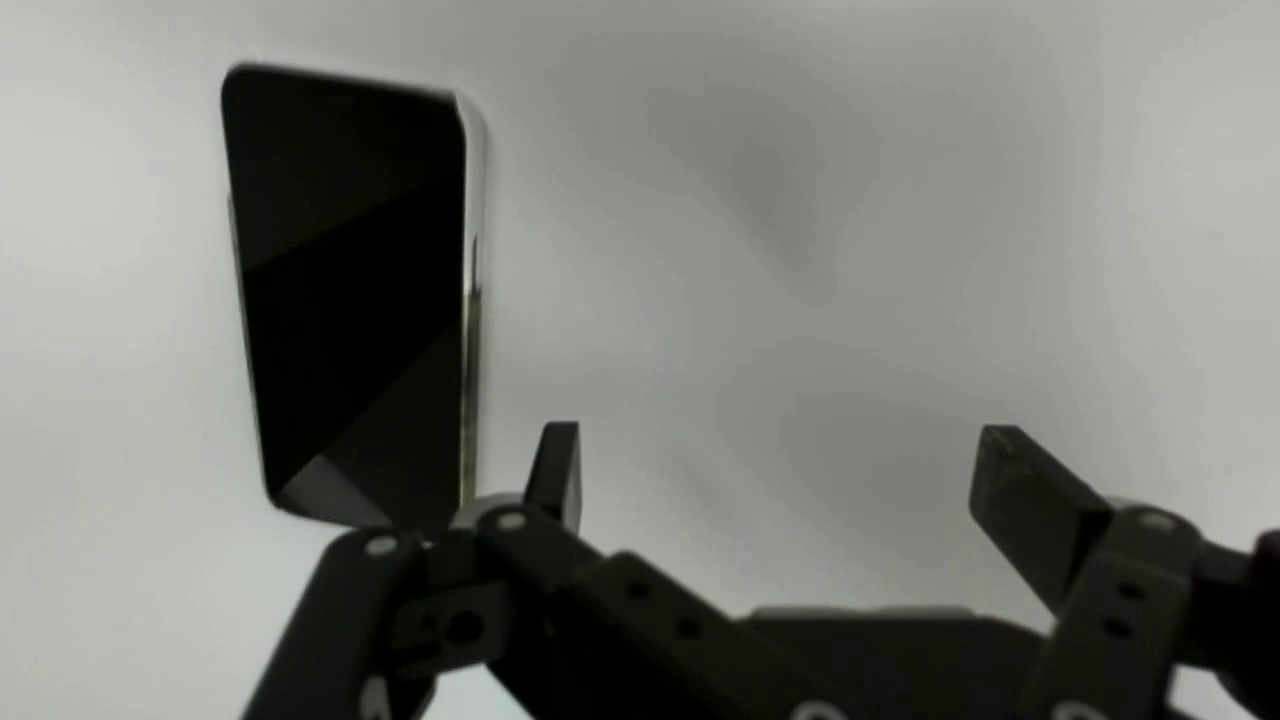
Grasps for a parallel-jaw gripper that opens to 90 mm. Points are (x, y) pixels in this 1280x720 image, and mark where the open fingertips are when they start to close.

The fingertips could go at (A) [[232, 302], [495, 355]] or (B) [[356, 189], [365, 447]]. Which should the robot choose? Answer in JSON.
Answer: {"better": "A", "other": "too_narrow"}

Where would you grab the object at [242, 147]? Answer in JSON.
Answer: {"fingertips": [[231, 302], [495, 352]]}

